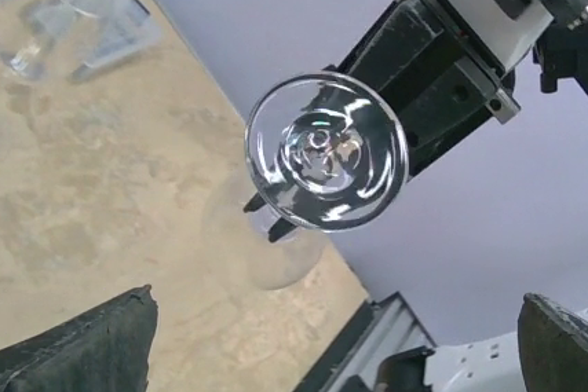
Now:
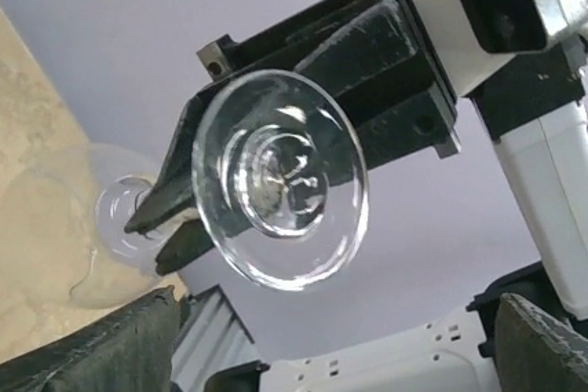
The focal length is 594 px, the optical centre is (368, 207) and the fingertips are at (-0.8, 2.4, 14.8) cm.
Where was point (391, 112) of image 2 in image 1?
[431, 88]
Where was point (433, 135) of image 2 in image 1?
[471, 102]
